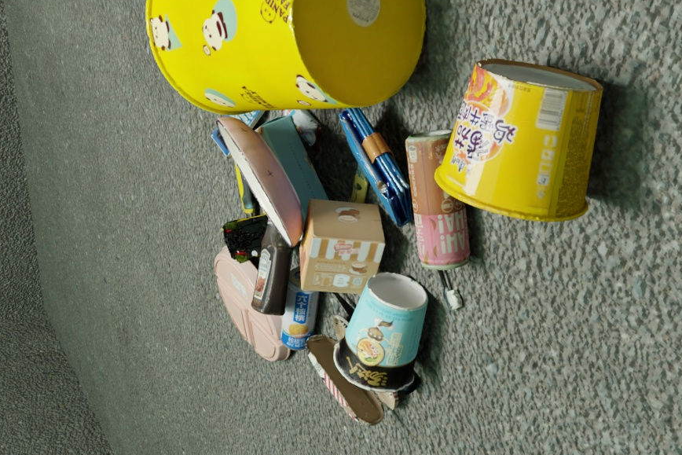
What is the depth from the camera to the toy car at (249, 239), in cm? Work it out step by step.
Edges: (223, 225), (271, 225)
Physical span parallel to the image plane ~ 7.7 cm
Apparent span = 271 - 223 = 48 px
Focal length ~ 720 px
Depth = focal length * physical span / apparent span = 720 * 7.7 / 48 = 115.5 cm
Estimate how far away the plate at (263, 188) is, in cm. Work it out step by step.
Edges: (223, 117), (298, 243)
Physical span parallel to the image plane ~ 19.2 cm
Apparent span = sqrt((298 - 223)**2 + (243 - 117)**2) = 147 px
Depth = focal length * physical span / apparent span = 720 * 19.2 / 147 = 94.0 cm
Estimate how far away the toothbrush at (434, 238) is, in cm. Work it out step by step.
Edges: (431, 149), (450, 310)
Physical span parallel to the image plane ~ 19.2 cm
Apparent span = sqrt((450 - 431)**2 + (310 - 149)**2) = 162 px
Depth = focal length * physical span / apparent span = 720 * 19.2 / 162 = 85.3 cm
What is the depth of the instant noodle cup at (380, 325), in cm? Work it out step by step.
Edges: (381, 272), (381, 391)
Physical span parallel to the image plane ~ 14.9 cm
Apparent span = 391 - 272 = 119 px
Depth = focal length * physical span / apparent span = 720 * 14.9 / 119 = 90.2 cm
